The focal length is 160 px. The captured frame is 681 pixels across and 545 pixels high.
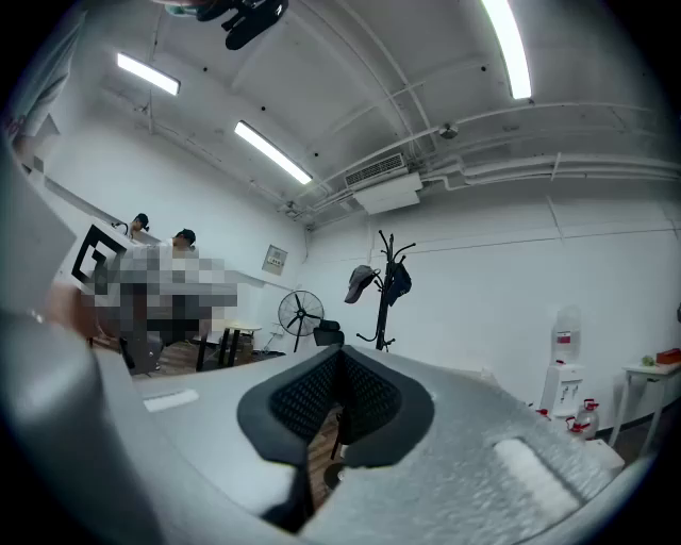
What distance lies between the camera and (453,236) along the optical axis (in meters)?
1.771

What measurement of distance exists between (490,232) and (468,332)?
46.55 inches

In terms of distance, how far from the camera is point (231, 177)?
2.408 m

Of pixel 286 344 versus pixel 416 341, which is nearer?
pixel 416 341

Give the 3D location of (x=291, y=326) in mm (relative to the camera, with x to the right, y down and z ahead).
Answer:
(-862, 1005, 2576)

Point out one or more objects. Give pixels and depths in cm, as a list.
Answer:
- rack (383, 288): 96.4 cm

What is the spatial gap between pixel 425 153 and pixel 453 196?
0.728 meters

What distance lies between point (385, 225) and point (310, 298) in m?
1.765

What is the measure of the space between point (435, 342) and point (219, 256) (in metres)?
3.352

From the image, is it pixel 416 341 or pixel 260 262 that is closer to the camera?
pixel 416 341

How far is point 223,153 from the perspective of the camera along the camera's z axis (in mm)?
2039

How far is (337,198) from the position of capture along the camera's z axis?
2683mm

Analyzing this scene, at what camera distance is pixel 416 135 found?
1.286 m

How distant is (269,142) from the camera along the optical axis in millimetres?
1525

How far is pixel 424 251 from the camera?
1.979 meters

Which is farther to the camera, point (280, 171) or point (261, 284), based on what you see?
point (261, 284)

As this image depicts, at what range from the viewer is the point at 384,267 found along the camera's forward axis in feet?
7.470

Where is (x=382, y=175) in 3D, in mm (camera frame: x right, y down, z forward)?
(516, -1166, 1839)
